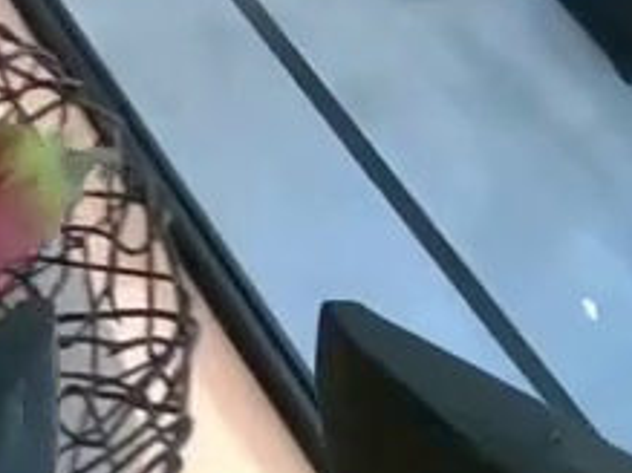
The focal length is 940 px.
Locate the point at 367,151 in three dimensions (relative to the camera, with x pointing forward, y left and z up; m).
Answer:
(2.048, -0.097, 0.180)

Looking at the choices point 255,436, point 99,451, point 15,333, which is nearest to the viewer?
point 15,333

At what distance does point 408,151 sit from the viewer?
2.113 metres

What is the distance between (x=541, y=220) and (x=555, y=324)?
0.876ft

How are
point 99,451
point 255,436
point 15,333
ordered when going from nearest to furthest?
1. point 15,333
2. point 99,451
3. point 255,436

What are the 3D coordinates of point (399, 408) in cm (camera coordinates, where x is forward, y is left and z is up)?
(8.7, -0.7, -1.5)

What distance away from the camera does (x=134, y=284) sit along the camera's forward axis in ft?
1.394

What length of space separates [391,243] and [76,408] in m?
1.542

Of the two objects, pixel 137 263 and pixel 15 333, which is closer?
pixel 15 333

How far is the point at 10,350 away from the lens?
0.089 metres

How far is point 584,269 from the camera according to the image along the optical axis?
221.3cm

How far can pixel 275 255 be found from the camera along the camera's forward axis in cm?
175.0

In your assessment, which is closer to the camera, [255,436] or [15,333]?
[15,333]

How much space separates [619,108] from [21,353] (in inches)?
107.00

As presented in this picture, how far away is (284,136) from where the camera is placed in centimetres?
192.6

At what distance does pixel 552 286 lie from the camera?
212.5 cm

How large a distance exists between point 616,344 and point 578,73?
33.10 inches

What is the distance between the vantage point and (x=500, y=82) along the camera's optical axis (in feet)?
8.019

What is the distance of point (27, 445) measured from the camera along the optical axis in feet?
0.279

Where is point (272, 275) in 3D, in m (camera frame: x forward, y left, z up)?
(1.720, 0.085, -0.070)

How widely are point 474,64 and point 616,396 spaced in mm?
849

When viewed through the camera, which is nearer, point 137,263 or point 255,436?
point 137,263

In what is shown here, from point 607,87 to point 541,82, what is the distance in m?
0.243
